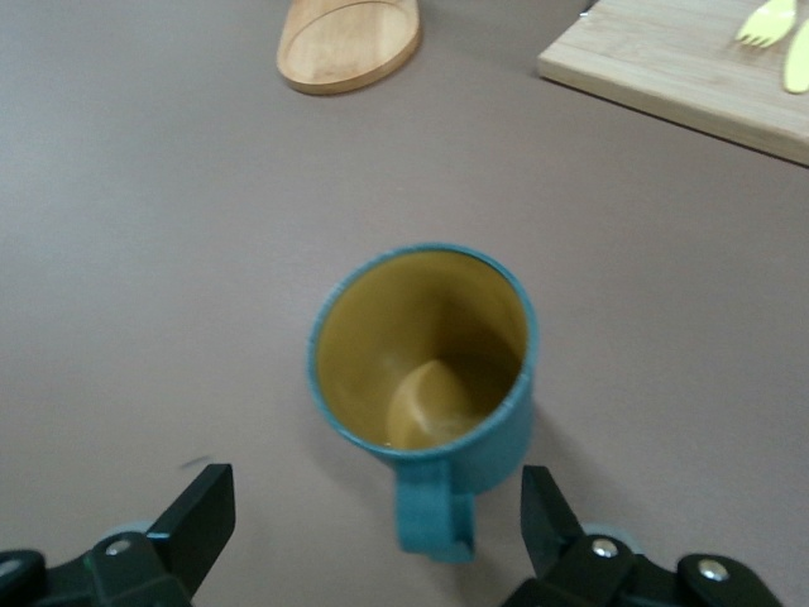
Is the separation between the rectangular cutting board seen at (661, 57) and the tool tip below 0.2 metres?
No

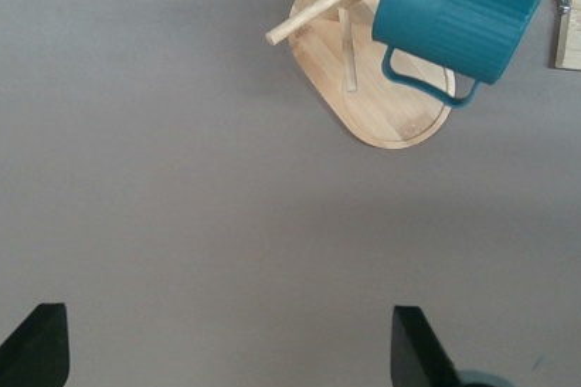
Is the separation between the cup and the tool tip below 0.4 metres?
Yes

